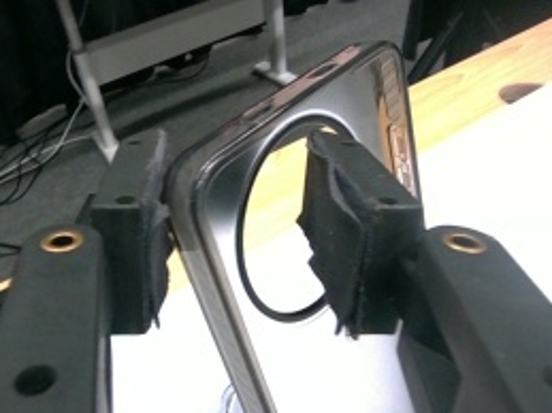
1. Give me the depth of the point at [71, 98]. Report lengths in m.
1.78 metres
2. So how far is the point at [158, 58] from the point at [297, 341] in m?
1.65 metres
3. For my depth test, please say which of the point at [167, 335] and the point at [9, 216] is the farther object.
The point at [9, 216]
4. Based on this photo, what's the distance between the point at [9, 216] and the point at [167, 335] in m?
1.37 metres
